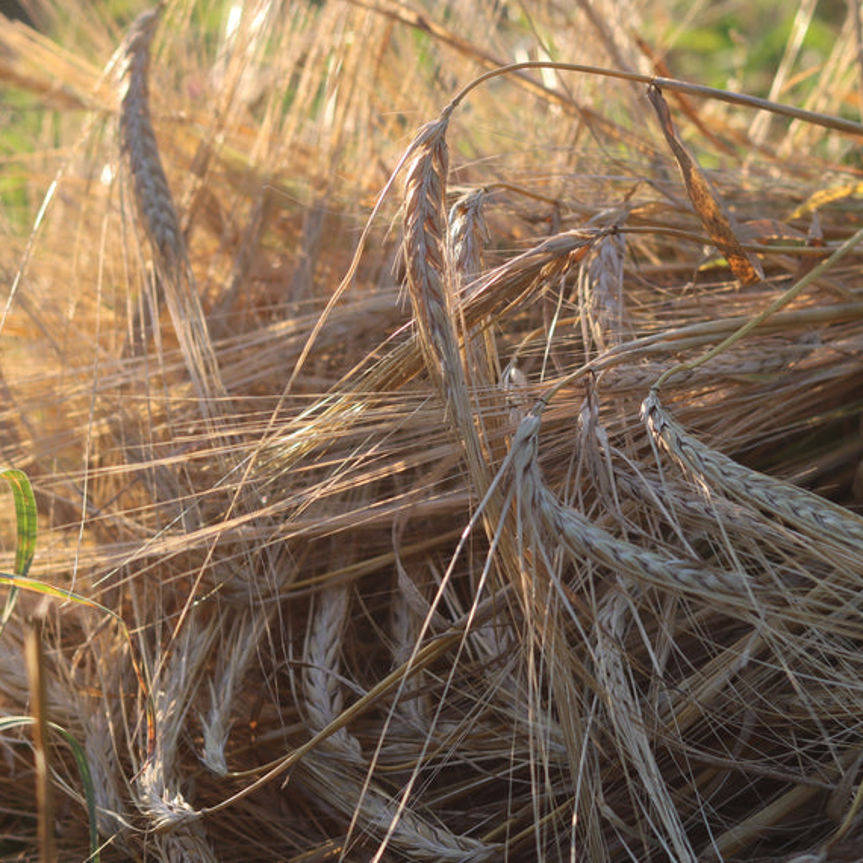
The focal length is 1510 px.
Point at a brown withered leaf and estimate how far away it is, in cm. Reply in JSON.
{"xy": [706, 197], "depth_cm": 49.8}
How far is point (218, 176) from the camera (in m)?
0.659
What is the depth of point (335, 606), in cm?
55.9
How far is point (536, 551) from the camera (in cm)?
44.4
